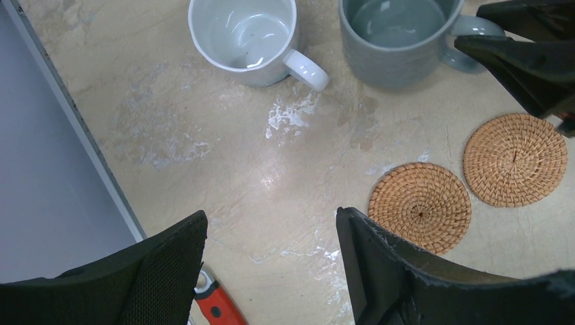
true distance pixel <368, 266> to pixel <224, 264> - 0.275 meters
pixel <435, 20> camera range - 0.277 meters
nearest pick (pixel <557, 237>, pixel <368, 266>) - pixel <368, 266>
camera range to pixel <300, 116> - 0.320 meters
